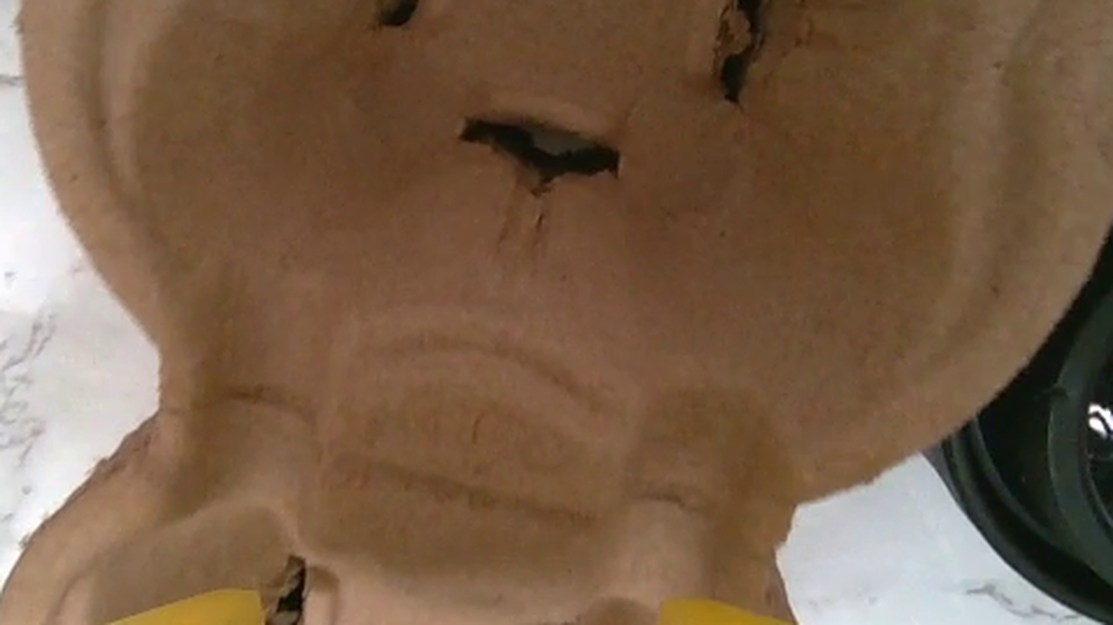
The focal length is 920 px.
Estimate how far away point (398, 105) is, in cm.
12.6
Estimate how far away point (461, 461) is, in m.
0.102
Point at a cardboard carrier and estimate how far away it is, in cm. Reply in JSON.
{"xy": [503, 187], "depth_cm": 11.8}
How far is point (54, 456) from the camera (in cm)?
19.8
